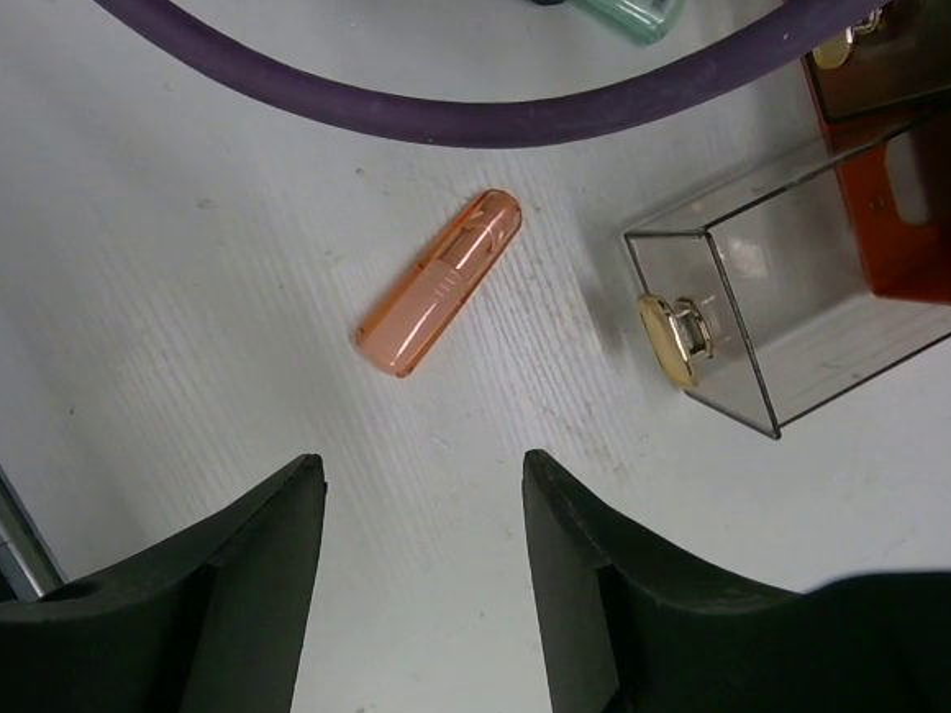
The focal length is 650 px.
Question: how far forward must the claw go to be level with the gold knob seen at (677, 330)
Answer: 3.3 inches

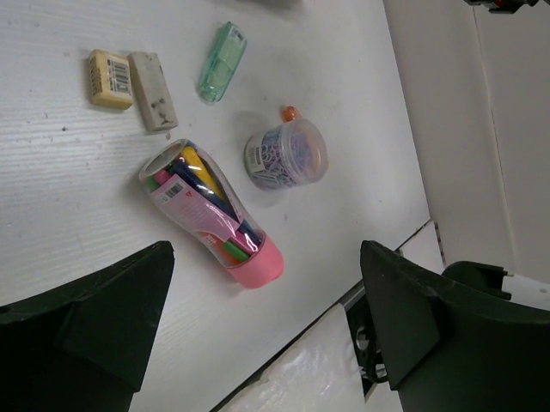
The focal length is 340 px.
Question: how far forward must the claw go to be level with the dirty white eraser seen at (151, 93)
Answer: 5.1 inches

